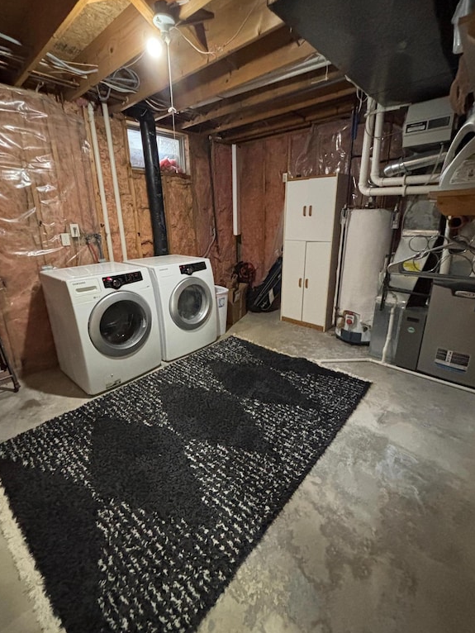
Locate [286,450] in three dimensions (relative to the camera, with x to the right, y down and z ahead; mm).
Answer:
(275, 755, 1643)

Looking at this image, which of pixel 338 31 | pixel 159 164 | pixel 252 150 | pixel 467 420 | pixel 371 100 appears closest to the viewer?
pixel 338 31

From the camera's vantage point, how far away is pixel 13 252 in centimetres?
225

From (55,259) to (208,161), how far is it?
2.31 m

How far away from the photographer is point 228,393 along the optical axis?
7.10ft

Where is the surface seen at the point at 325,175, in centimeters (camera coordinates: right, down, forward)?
(90, -145, 282)

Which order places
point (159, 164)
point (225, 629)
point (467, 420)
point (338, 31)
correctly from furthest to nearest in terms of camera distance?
point (159, 164), point (467, 420), point (338, 31), point (225, 629)

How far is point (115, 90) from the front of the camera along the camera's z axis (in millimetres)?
2324

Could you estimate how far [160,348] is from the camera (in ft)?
8.33

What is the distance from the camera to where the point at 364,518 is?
130 centimetres

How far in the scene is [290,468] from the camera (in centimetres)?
153

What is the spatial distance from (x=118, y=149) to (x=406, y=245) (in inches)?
115

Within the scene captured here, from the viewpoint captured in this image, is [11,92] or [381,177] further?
[381,177]

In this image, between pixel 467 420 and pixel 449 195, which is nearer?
pixel 449 195

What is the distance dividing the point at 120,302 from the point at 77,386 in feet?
2.55

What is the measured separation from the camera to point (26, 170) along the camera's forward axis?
2.20 m

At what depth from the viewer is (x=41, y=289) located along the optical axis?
8.01 ft

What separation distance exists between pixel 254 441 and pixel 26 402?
1.73 m

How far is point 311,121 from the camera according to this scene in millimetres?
3087

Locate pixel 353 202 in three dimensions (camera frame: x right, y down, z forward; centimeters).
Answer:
(131, -131, 316)

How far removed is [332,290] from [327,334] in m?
0.50

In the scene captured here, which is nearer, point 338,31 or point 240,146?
point 338,31

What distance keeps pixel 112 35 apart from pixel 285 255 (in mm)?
2405
